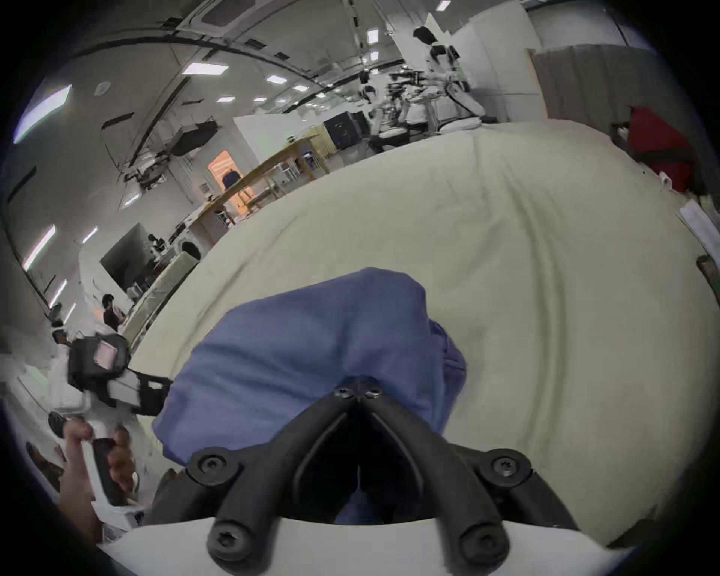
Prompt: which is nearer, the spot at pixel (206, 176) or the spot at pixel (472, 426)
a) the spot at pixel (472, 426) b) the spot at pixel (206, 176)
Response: a

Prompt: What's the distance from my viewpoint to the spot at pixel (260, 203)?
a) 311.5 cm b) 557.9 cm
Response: a

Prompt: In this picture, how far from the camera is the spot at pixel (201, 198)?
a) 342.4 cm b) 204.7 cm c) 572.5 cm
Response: c

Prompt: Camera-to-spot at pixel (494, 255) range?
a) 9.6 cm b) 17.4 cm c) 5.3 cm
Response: b

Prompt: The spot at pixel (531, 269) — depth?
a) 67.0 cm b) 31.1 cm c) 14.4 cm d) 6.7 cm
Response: c

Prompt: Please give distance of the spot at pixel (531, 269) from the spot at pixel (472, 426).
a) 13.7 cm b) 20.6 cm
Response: a

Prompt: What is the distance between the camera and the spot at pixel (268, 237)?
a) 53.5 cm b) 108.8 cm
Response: a

